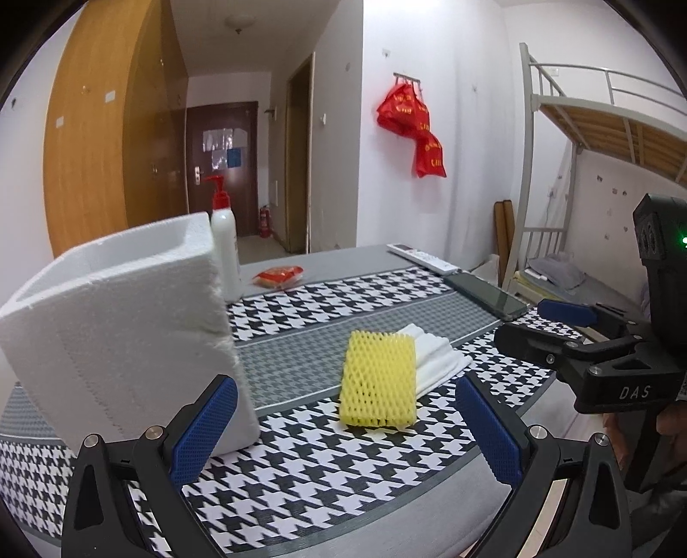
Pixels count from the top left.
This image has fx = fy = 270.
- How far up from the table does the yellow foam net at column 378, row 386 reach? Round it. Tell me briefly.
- I'd say 3 cm.
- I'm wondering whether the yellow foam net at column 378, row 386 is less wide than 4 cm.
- No.
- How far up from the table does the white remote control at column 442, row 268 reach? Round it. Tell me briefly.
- It stands 2 cm high.
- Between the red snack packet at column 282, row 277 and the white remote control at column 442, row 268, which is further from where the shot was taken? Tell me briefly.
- The white remote control is farther.
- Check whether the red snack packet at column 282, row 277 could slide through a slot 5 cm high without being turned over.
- Yes.
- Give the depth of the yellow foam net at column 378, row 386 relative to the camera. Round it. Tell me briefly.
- Approximately 23 cm.
